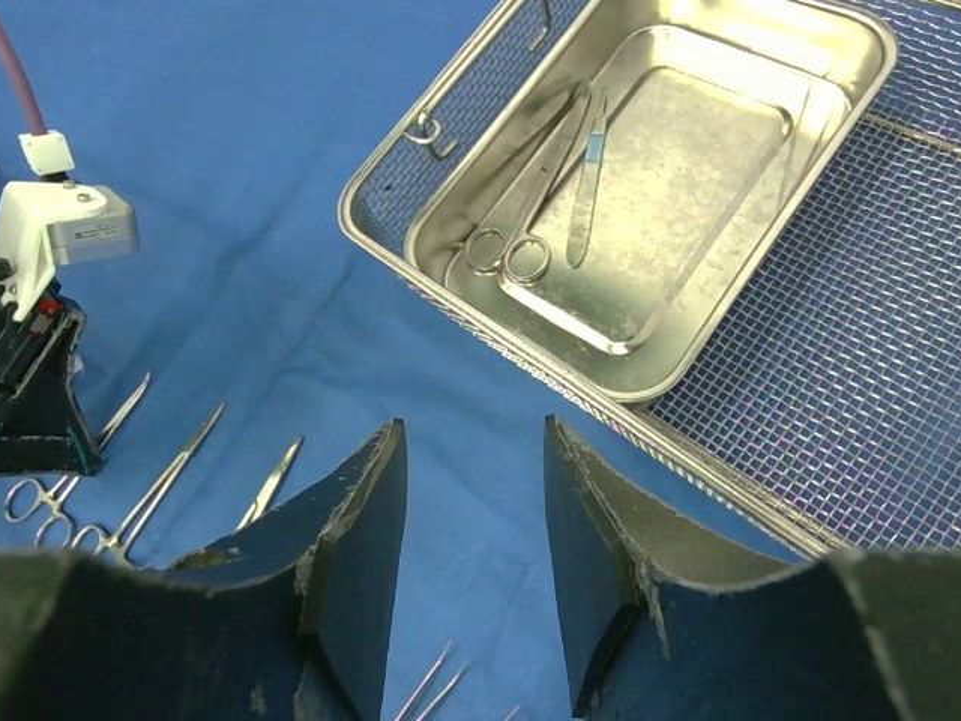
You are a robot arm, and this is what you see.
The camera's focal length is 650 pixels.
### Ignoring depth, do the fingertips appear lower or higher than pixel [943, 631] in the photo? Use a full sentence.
The fingertips are higher in the photo.

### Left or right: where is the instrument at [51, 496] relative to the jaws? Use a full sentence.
Relative to my fingers, the instrument at [51, 496] is on my left.

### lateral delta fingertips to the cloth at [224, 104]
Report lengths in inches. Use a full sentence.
To line the gripper up with the cloth at [224, 104], it needs to move 7.5 in to the left.

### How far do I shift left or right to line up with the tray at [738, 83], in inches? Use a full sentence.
The side-to-side move that centers the gripper on the tray at [738, 83] is 6.0 in to the right.

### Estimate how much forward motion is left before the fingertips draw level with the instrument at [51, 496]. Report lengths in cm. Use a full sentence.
Moving straight along its axis, the tool tip reaches the level of the instrument at [51, 496] after 10.6 cm.

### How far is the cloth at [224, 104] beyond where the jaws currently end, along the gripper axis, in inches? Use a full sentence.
In the pointing direction, the distance still to close between the jaws and the cloth at [224, 104] is 14.7 in.

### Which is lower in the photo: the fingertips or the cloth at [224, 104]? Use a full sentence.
The fingertips are lower in the photo.

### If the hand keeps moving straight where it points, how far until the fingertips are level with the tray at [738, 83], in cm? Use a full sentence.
The forward distance from the fingertips along the gripper's pointing direction to the tray at [738, 83] is 28.2 cm.

